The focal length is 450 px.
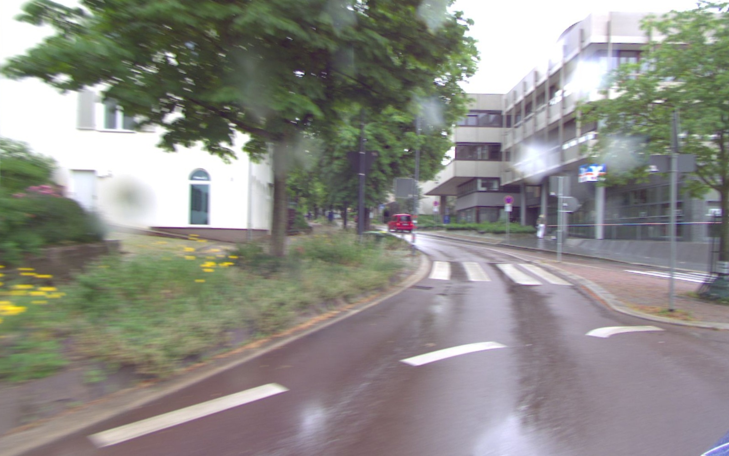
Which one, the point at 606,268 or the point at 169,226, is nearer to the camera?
the point at 606,268

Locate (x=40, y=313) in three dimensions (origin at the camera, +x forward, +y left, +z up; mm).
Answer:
(4264, 3122, -795)

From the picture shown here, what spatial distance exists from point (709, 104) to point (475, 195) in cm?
4147

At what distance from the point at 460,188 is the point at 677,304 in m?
50.5

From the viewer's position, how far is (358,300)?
827cm

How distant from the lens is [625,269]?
53.7 ft

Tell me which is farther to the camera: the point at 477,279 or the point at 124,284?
the point at 477,279

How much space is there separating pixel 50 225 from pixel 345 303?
5.36 meters

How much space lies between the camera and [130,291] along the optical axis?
15.8 ft

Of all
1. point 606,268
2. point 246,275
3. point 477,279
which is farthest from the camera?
point 606,268

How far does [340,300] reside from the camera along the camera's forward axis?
7783mm

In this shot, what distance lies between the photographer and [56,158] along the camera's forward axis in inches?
729

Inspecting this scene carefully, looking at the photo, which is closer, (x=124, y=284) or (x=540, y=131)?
(x=124, y=284)

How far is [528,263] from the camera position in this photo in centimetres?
1664

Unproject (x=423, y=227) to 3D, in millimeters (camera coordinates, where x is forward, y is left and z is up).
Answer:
(51283, -6639, 82)

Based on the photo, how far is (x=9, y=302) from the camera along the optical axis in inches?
152

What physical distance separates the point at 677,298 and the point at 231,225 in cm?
1569

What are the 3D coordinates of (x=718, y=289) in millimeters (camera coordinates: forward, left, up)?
(9571, -7324, -1231)

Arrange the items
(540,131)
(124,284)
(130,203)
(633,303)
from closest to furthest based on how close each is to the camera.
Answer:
(124,284) → (633,303) → (130,203) → (540,131)

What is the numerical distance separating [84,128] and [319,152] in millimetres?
11890

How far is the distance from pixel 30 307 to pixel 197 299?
1785mm

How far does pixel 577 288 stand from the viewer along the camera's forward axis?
1054cm

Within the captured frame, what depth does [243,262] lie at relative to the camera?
8.45m
